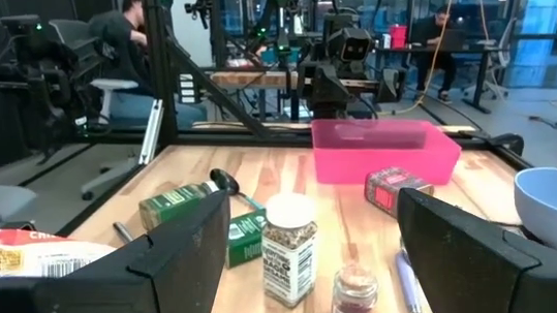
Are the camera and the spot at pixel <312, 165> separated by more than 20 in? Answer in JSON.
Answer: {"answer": true}
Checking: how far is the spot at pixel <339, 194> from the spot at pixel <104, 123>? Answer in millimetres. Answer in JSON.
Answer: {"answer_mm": 640}
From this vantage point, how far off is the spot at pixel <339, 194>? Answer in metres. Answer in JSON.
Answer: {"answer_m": 0.556}
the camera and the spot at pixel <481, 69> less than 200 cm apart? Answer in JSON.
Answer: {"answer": false}
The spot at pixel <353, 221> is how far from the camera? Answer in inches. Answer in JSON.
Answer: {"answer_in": 19.0}
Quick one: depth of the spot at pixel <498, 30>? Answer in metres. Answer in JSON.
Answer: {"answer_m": 4.003}
